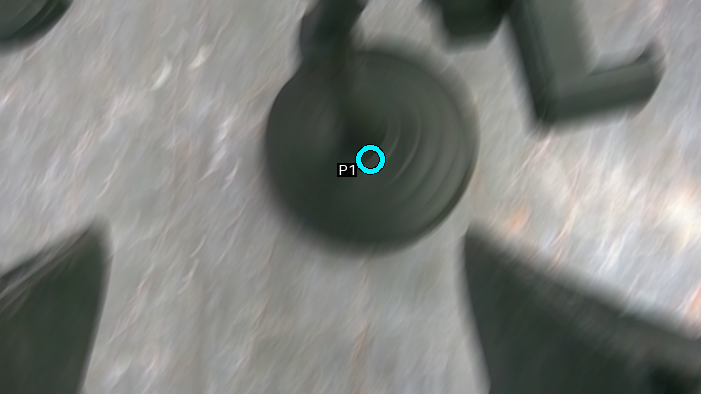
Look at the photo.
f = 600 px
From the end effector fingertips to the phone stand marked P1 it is 166 millimetres.
